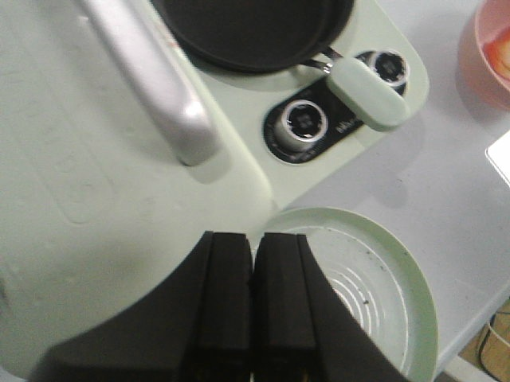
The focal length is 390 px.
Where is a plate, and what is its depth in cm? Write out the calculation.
Location: (372, 272)
Edge pixels: (304, 208), (436, 344)
Span in pixels = sqrt((436 - 304)^2 + (344 - 208)^2) = 190 px
Real span ≈ 14.7 cm
Distance from the camera = focal length * real span / span in pixels = 390 * 14.7 / 190 = 30.2 cm
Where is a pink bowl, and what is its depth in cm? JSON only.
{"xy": [489, 20], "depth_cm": 40.3}
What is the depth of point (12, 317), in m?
0.194
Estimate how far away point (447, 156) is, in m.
0.382
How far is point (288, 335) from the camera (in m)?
0.073
